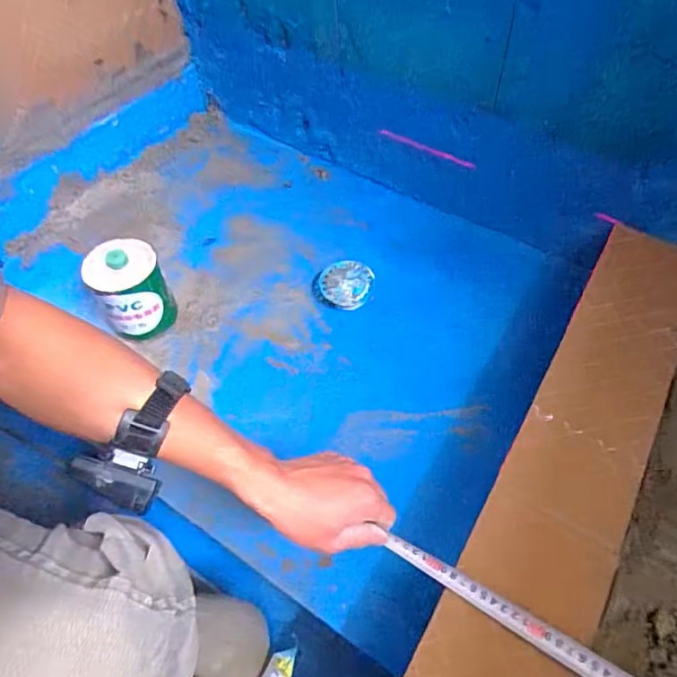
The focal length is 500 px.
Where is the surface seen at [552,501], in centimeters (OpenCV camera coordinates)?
(22.2, 16.8, 51.4)

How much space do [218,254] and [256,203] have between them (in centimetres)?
15.7

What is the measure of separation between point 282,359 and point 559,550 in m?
0.432

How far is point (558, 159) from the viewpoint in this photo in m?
0.741

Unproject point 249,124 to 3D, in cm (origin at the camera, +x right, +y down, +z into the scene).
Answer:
(-18.6, -45.4, 106.0)

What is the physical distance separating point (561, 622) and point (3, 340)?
1.695 feet

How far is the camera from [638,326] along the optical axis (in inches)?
24.61

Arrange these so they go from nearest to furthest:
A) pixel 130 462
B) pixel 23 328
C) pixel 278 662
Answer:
pixel 23 328, pixel 130 462, pixel 278 662

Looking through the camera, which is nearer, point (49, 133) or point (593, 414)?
point (593, 414)

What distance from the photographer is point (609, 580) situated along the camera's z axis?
0.471 meters

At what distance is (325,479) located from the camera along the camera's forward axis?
445 mm

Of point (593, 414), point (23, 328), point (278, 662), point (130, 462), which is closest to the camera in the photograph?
point (23, 328)

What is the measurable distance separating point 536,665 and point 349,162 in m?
0.833

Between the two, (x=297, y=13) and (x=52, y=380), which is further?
(x=297, y=13)

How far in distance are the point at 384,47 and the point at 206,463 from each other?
0.728 metres

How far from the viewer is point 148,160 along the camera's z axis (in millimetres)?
1017

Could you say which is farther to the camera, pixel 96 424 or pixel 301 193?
pixel 301 193

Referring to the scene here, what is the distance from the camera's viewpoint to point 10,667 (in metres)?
0.212

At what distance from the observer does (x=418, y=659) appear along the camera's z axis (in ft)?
1.443

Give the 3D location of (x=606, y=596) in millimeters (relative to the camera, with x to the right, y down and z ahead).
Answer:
(251, 241, 464)

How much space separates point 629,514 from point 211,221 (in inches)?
30.99

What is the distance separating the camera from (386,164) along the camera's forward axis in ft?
3.056

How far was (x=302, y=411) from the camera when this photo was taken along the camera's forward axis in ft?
2.305
